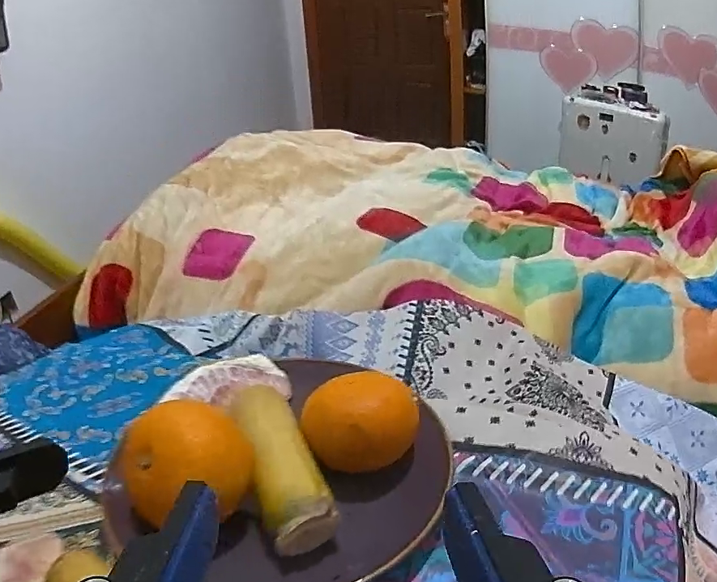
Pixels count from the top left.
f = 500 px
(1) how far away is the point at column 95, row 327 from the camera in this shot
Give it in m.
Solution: 0.710 metres
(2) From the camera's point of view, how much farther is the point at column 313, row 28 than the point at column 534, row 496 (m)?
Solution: 2.258 metres
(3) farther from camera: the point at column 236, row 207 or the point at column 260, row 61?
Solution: the point at column 260, row 61
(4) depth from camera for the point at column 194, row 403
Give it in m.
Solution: 0.227 metres
